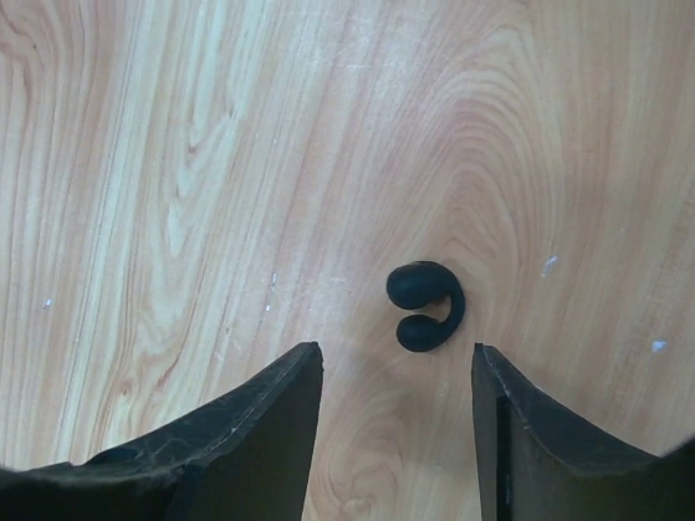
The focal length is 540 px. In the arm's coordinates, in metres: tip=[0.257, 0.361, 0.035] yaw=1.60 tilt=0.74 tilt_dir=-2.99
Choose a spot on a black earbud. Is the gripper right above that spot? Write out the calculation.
Black earbud: pixel (422, 282)
Going straight down, the gripper lands at: (399, 344)
Error right in the picture ~ 0.008 m
Error up in the picture ~ 0.020 m
Picture right, in the arm's axes = (cos(yaw), sin(yaw)) = (cos(1.60), sin(1.60)) = (-0.029, 1.000)
Picture up, in the arm's axes = (-sin(yaw), cos(yaw)) = (-1.000, -0.029)
Move = error right * picture right + error up * picture up = 0.008 * (-0.029, 1.000) + 0.020 * (-1.000, -0.029) = (-0.020, 0.007) m
New position = tip + move = (0.257, 0.361) + (-0.020, 0.007) = (0.237, 0.368) m
Distance to move = sqrt((-0.020)**2 + 0.007**2) = 0.021 m
Lined up (within 0.02 m)? 0.021 >= 0.02, so no
